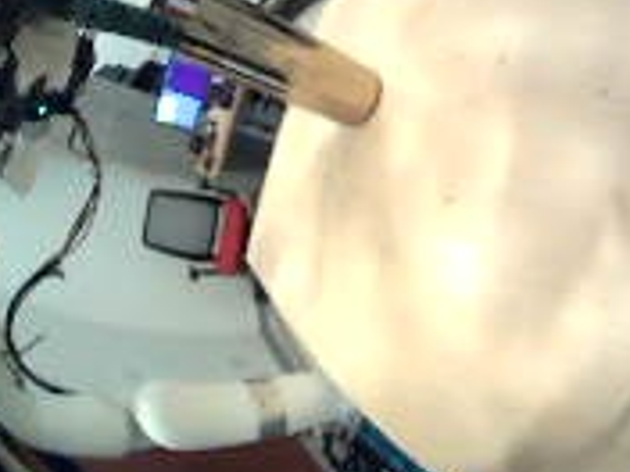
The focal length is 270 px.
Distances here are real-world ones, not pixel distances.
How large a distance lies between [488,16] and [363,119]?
23.2 cm

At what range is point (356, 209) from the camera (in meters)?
0.389

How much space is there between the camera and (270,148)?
8.018 ft

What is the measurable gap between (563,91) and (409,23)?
11.03 inches

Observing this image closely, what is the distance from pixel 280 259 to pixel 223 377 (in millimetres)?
1717

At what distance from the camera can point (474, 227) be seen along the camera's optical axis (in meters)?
0.232

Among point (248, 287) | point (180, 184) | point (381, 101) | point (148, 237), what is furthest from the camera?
point (248, 287)

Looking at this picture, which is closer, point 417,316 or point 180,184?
point 417,316

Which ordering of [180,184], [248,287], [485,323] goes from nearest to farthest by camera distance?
[485,323] < [180,184] < [248,287]

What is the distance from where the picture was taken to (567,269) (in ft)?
0.517

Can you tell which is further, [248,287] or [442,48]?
[248,287]

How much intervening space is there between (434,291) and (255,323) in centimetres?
236.7

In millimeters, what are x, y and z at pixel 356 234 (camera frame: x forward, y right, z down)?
(385, 57, -1)

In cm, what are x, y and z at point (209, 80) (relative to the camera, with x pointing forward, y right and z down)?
(168.3, -81.0, -103.8)

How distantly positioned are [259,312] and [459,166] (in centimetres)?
246.6

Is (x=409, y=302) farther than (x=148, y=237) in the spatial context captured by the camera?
No

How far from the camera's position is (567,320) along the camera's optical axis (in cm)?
15.6

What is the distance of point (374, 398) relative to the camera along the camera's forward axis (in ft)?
1.100

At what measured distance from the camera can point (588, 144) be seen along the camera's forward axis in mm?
134

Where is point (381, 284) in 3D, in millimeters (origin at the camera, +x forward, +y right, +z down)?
(338, 80, 63)

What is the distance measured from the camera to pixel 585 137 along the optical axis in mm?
136

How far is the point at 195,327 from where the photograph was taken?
2.023 m

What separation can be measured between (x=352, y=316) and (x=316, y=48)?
1.202ft
